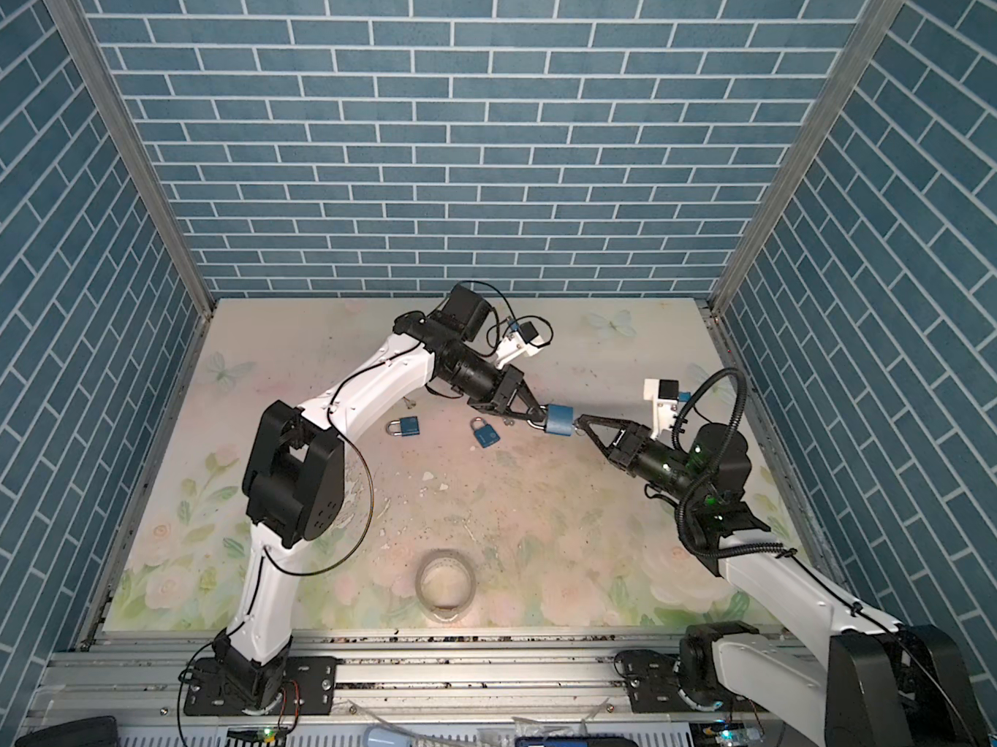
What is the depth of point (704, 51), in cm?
85.8
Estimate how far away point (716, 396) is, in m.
1.081
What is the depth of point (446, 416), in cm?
104.2
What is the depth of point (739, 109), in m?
0.928
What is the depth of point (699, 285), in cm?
124.4
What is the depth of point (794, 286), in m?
1.015
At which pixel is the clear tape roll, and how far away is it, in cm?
(446, 581), 84.8 cm
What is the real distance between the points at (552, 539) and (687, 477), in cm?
27.7
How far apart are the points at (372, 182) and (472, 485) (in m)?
0.596
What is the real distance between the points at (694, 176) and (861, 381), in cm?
46.0
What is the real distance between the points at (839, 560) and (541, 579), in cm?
52.0
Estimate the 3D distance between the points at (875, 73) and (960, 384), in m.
0.491
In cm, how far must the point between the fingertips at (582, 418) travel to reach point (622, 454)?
10.3
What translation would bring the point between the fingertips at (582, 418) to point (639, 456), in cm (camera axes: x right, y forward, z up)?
5.8, -7.7, -4.1
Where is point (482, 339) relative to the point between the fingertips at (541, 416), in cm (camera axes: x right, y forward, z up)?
-8.9, -1.4, 11.5
